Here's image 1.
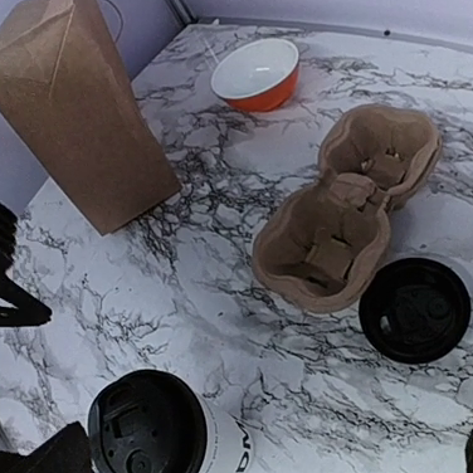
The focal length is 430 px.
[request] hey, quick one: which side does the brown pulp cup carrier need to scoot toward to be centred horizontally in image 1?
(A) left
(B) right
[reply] A
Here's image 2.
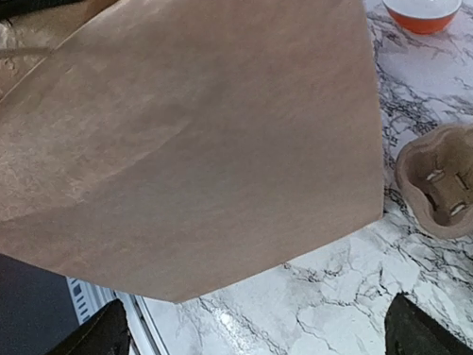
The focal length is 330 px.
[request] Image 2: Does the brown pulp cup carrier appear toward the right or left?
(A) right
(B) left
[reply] A
